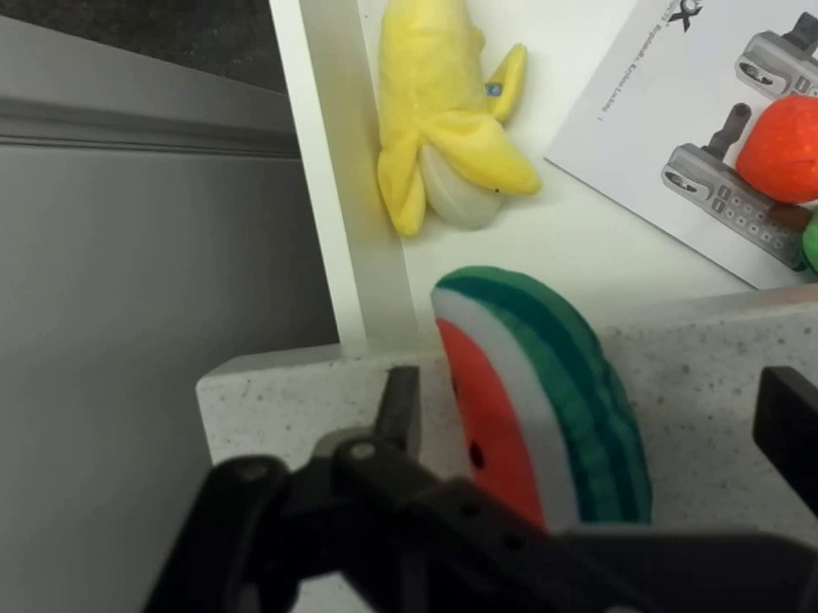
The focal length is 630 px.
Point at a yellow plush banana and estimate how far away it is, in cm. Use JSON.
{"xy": [444, 109], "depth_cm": 29.6}
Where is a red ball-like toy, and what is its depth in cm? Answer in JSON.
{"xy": [799, 151], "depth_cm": 28.0}
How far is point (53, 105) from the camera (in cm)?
26.4
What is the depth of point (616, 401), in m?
0.160
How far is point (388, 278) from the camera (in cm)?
32.9
